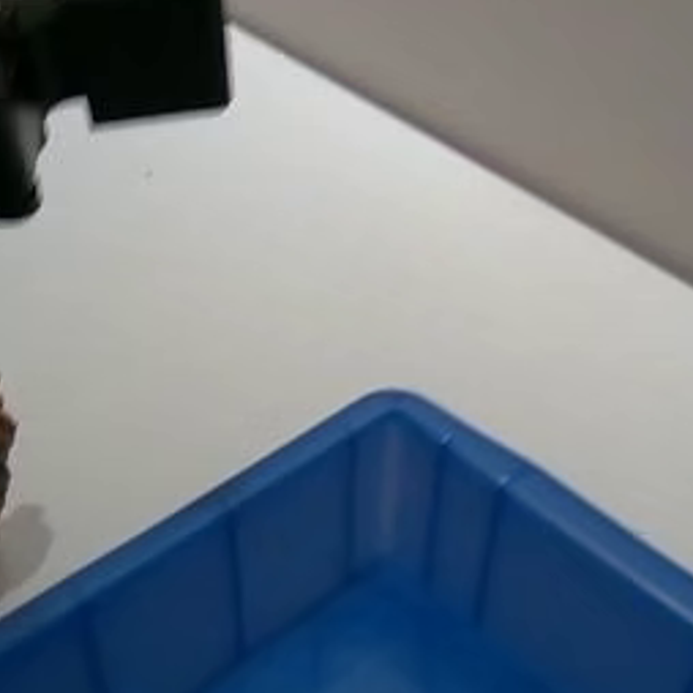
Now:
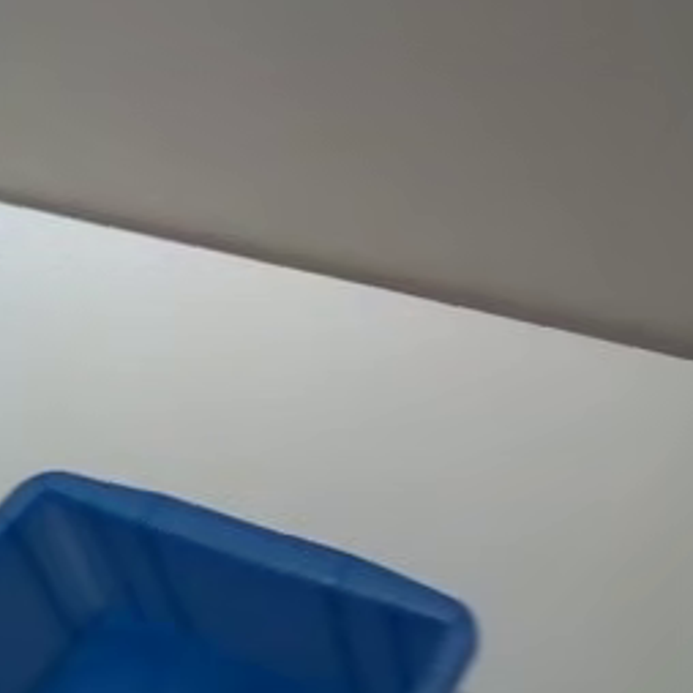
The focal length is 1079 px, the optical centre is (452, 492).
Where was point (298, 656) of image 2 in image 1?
out of view
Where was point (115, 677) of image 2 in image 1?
[383, 640]
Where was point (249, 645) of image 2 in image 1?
[551, 660]
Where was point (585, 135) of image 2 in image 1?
out of view
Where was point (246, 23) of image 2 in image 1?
out of view
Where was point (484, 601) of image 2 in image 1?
out of view
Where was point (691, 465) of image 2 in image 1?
out of view
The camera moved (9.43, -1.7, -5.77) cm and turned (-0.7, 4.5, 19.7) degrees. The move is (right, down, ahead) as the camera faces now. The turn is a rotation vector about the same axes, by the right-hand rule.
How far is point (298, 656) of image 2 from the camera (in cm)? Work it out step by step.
Same point in image 1: out of view, so can't triangulate
Depth: about 38.5 cm
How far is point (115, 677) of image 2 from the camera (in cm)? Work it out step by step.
Same point in image 1: (383, 640)
Lens distortion: small
Without the rotation = (383, 640) rotated by (0.7, -4.5, -19.7) degrees = (351, 657)
Shift in x = 351 - 115 = 236 px
Pixels from centre = 351 - 452 = -101 px
Depth = (focal length * move right - pixels from centre * move ahead) / shift = (1079 * 9.43 - (-101) * (-5.77)) / 236 = (10174.97 - 582.77) / 236 = 9592.2 / 236 = 40.6 cm
